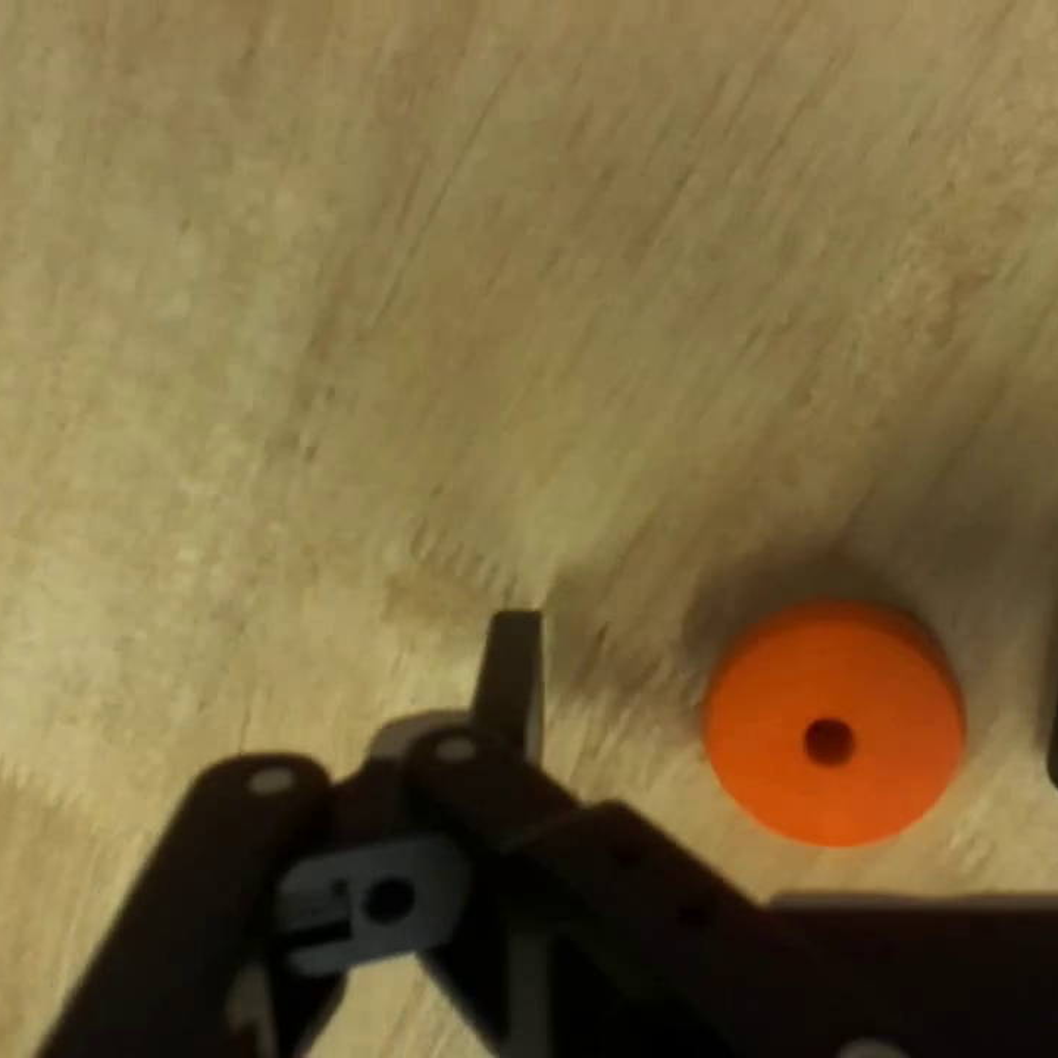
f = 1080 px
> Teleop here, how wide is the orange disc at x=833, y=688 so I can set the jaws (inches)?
About 1.4 in
